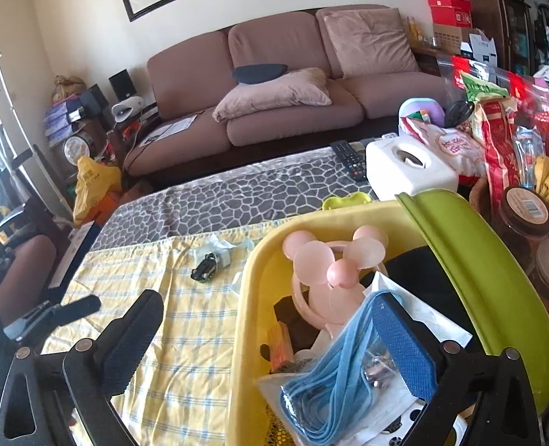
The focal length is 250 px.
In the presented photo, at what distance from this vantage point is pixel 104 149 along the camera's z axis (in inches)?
51.72

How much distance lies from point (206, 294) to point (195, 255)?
0.262 feet

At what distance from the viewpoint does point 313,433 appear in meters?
0.112

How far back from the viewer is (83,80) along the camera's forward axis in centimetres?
142.4

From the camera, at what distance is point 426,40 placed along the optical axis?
50.34 inches

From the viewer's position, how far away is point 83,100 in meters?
1.317

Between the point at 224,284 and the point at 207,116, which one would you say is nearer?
the point at 224,284

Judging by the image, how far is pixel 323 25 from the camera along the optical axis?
1.253 meters

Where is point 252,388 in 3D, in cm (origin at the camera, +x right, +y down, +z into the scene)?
(-1.4, 11.5, 14.9)

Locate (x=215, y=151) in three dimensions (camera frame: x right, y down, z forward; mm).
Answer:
(-278, -338, 1142)

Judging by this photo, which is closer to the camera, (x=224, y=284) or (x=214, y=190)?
(x=224, y=284)

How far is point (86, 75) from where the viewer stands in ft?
4.590

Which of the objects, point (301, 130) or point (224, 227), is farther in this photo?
point (301, 130)

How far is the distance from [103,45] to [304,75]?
65.60 inches

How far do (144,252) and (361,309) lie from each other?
508 millimetres

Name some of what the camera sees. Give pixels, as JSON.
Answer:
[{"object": "bagged blue cord", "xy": [331, 381]}]

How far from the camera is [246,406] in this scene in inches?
5.30

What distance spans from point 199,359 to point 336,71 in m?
1.648
